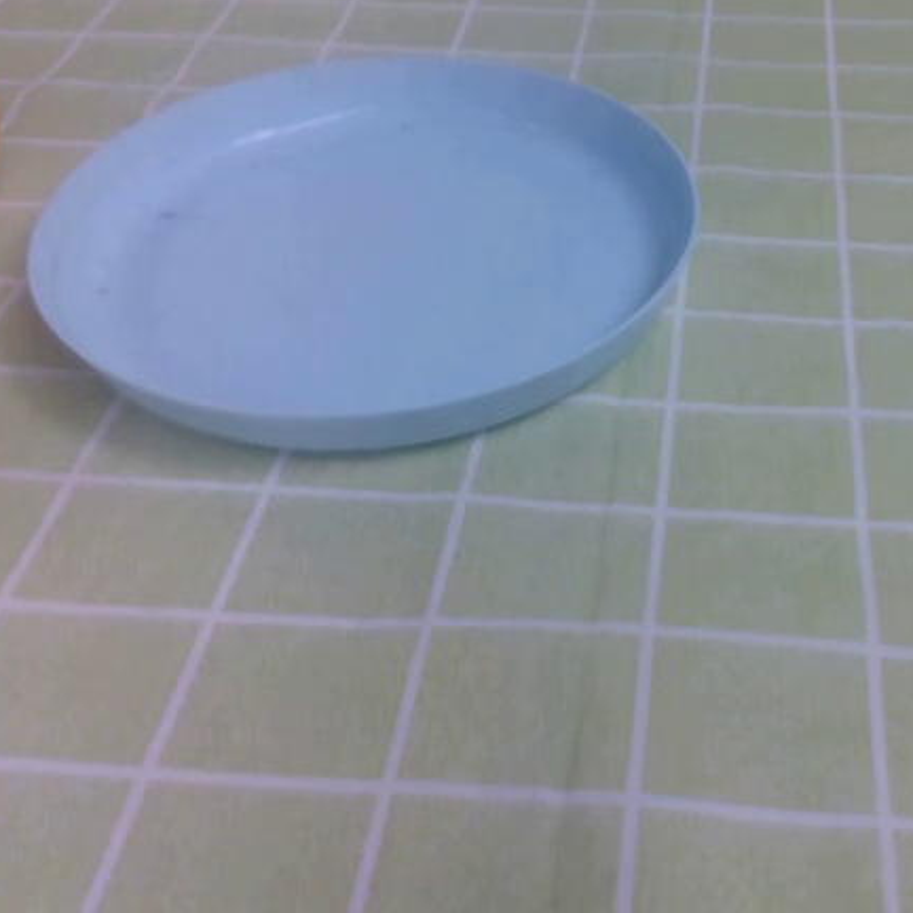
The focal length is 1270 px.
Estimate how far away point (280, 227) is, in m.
0.382
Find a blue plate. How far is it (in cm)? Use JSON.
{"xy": [611, 303], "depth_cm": 35.6}
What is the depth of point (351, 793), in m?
0.248
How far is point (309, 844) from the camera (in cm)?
24.1
